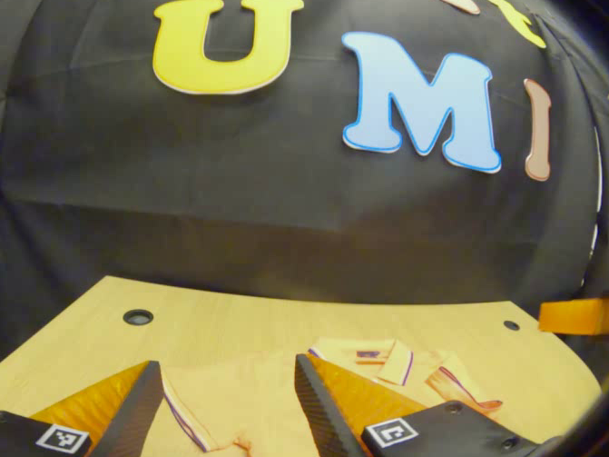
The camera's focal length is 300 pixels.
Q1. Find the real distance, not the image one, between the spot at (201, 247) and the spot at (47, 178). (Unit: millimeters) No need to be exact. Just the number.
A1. 444

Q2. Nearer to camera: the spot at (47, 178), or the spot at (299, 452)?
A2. spot at (299, 452)

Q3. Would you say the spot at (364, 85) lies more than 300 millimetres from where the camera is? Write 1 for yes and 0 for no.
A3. 1

